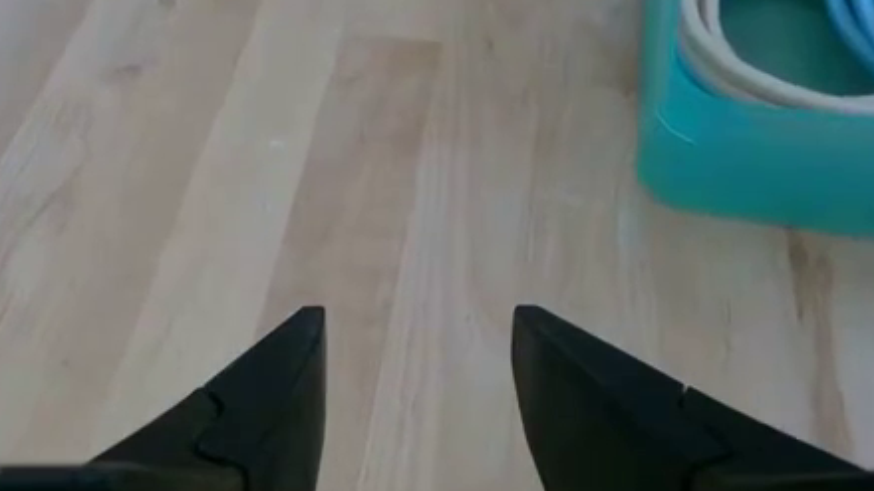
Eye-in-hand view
jaws-to-teal bin seen at x=829, y=150 translation: 14.1 centimetres right; 0.5 centimetres up; 10.3 centimetres forward
